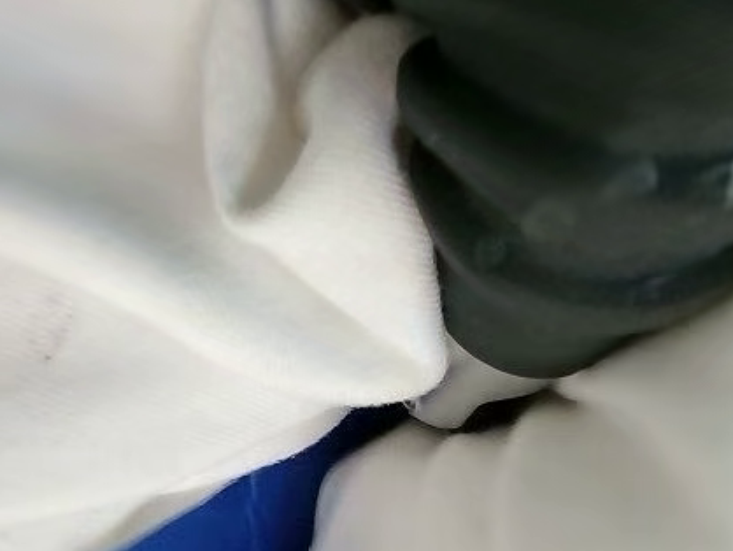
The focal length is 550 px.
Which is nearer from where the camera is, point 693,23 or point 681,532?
point 693,23

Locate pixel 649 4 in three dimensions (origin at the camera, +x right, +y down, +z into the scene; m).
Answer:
(0.025, -0.024, 0.056)

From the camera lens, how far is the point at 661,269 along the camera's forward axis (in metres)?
0.076

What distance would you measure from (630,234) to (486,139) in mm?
21

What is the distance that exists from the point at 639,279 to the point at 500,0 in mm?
40

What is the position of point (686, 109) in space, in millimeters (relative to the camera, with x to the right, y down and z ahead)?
(31, -16, 60)

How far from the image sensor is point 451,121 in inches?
2.90

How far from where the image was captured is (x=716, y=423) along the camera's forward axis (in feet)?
0.264

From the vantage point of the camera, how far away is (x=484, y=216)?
77 mm

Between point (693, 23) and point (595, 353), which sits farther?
point (595, 353)

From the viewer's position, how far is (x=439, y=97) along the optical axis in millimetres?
75

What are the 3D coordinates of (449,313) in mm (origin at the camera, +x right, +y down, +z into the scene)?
(11, 5, 73)

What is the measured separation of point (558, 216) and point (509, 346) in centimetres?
1.7

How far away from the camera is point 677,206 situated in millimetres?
67

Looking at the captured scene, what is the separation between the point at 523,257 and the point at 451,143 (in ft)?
0.059

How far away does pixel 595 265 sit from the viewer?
0.248ft

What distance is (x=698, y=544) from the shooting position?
0.080 m

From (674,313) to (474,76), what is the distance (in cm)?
4.3

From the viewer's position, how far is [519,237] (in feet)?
0.250
